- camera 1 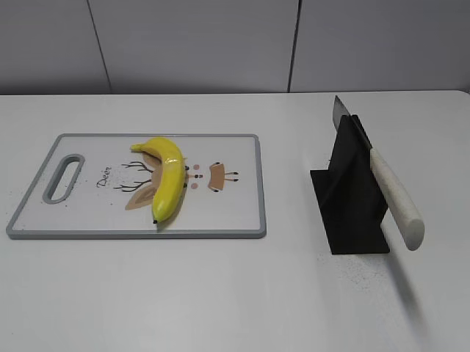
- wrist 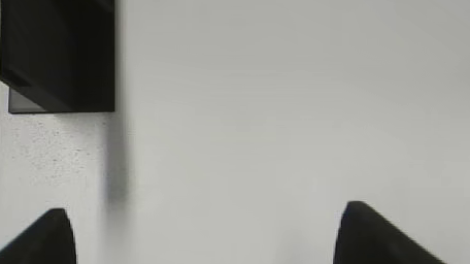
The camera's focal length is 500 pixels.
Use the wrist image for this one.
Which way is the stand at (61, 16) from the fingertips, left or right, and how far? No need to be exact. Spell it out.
Ten centimetres to the left
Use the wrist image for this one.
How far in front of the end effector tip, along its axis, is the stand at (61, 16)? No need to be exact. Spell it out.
Twenty-six centimetres
